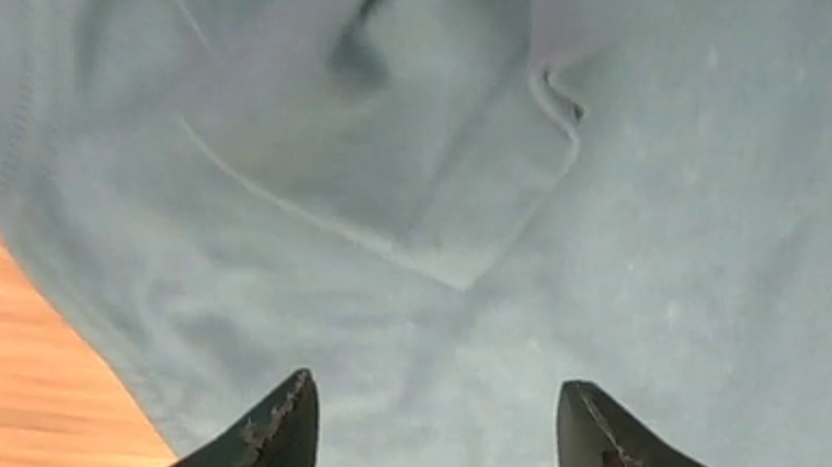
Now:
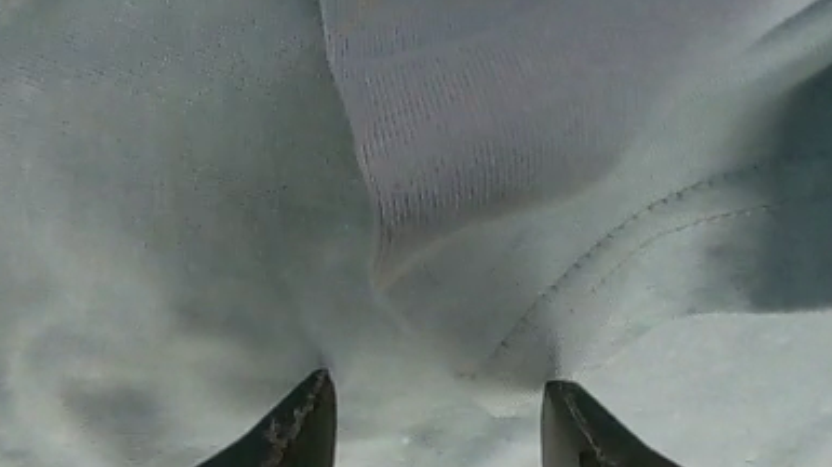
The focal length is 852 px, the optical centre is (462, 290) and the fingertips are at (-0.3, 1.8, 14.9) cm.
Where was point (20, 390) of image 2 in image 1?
[151, 327]
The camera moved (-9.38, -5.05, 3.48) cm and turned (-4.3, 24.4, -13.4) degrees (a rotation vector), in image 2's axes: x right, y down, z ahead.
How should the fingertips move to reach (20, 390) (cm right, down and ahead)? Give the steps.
Match in image 1: (151, 327)
Lens distortion: small
With the camera's turn undone = (151, 327) rotated by (4.3, -24.4, 13.4) degrees = (-364, 116)
Parallax in x = -364 - 20 = -384 px
Pixels from centre = -364 - 462 = -826 px
Depth = (focal length * move right - pixels from centre * move ahead) / parallax = (852 * (-9.38) - (-826) * 3.48) / (-384) = (-7991.76 - (-2874.48)) / (-384) = -5117.28 / (-384) = 13.3 cm
Right of the camera = (x - centre x) * depth / focal length = (20 - 462) * 13.3 / 852 = -6.9 cm
Down from the camera = (y - centre y) * depth / focal length = (390 - 290) * 13.3 / 852 = 1.6 cm
Offset = (right, down, depth) - fingertips = (-6.9, 1.6, 13.3) - (-0.3, 1.8, 14.9) = (-6.6, -0.2, -1.6) cm
Would the fingertips close on that exact spot? no
